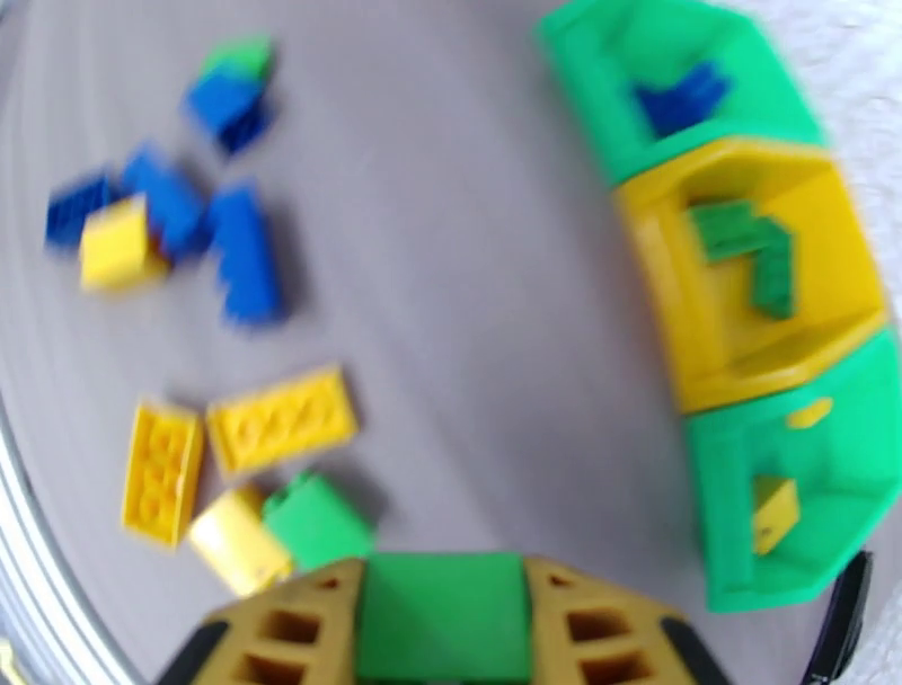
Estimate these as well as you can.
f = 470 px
Stitching this image onto the right end of a panorama, would the green lego at pixel (311, 519) sit nearer the stitch line than the far edge?
yes
To switch this shot from landscape to portrait, suppose you rotate it a quarter turn to the left, counterclockwise. Would the blue brick at pixel (174, 203) then sit below or above the green lego at pixel (311, 519)?
below
If you cropped rows off the bottom of the photo one at a time, which of the blue brick at pixel (174, 203) or the green lego at pixel (311, 519) would disappear first?
the green lego
